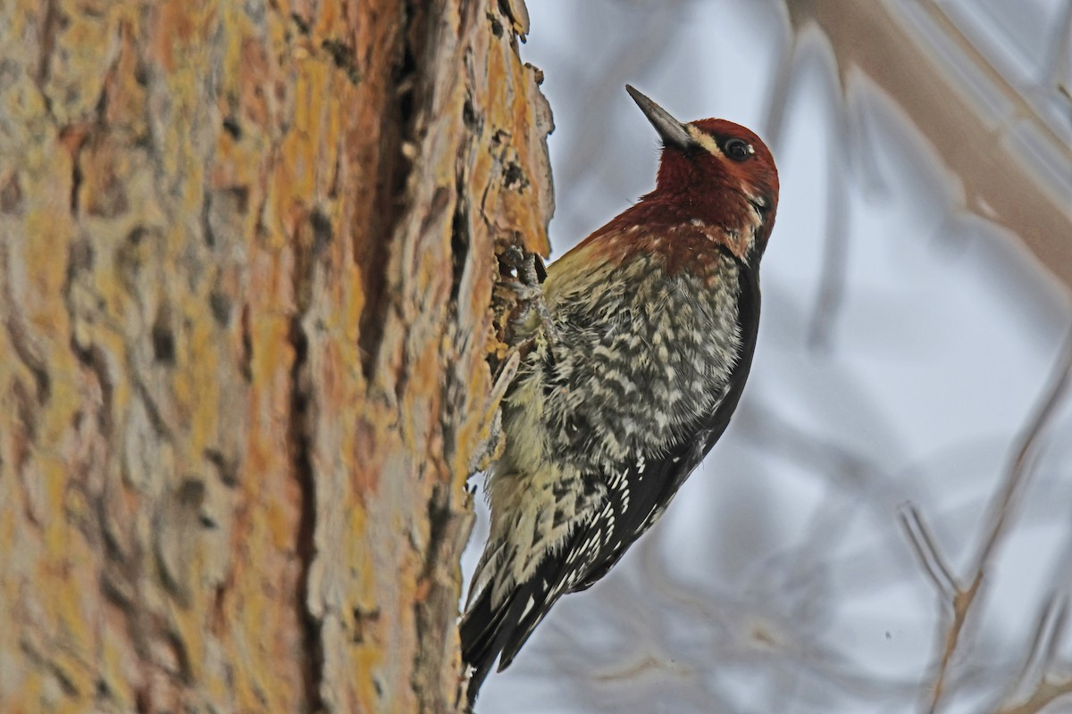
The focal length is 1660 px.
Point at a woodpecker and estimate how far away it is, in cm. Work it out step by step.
Position in the image: (623, 377)
Edges: (473, 698), (743, 128)
Apparent size = √((743 − 473)² + (698 − 128)²) = 631 px
Physical size ≈ 18.5 cm
Depth = focal length × physical size ÷ apparent size = 1660 × 18.5 ÷ 631 = 48.7 cm
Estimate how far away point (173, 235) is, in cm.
32.2
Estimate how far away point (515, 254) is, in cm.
43.0
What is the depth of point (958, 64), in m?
0.35
